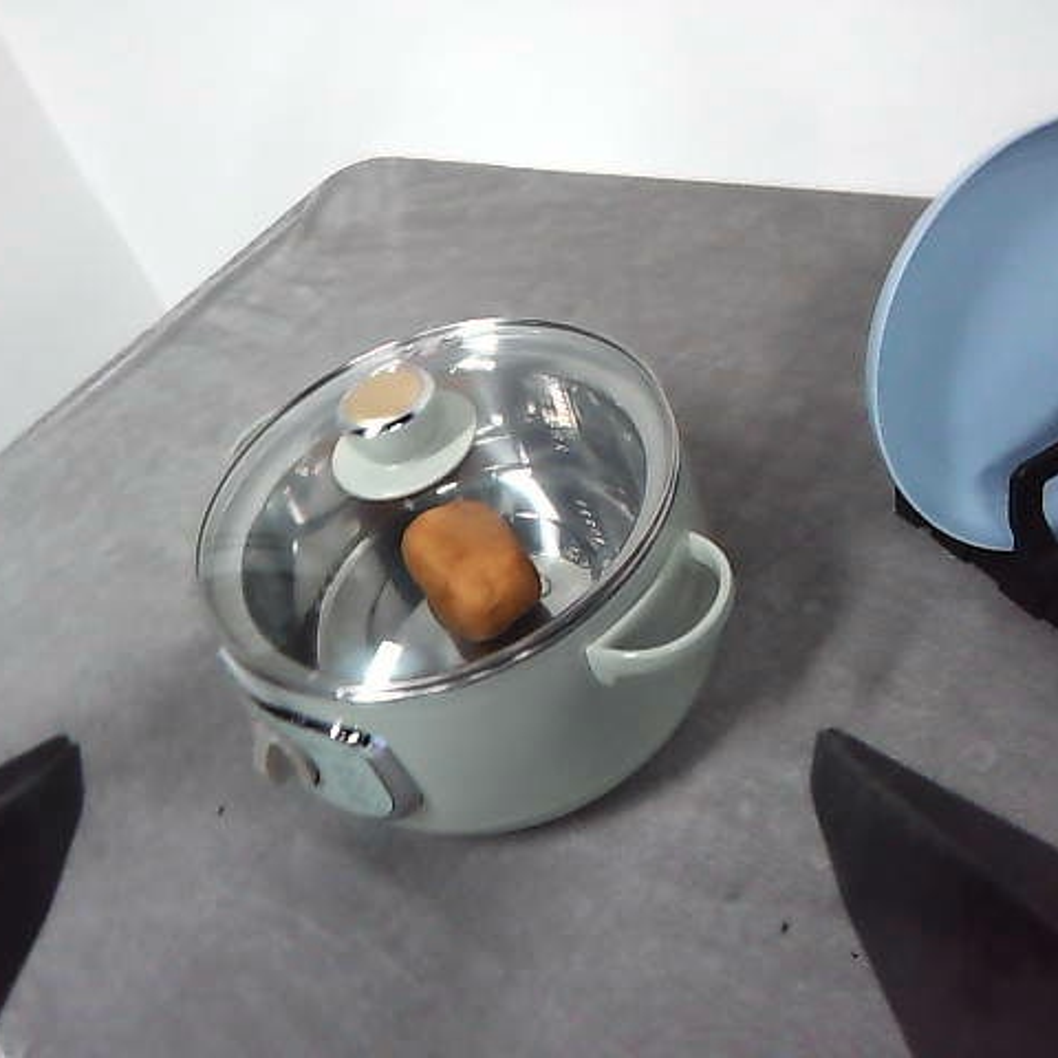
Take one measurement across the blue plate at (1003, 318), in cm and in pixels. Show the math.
Physical size ≈ 18.1 cm
Edge pixels: (999, 148), (999, 547)
Apparent size = 547 - 148 = 399 px
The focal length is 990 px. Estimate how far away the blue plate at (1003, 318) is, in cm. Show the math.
Distance from the camera = focal length * physical size / apparent size = 990 * 18.1 / 399 = 44.9 cm
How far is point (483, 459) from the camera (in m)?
0.56
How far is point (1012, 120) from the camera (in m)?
0.66
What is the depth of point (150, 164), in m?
1.43
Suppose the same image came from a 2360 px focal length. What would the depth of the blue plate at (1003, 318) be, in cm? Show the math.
Distance from the camera = focal length * physical size / apparent size = 2360 * 18.1 / 399 = 107.1 cm
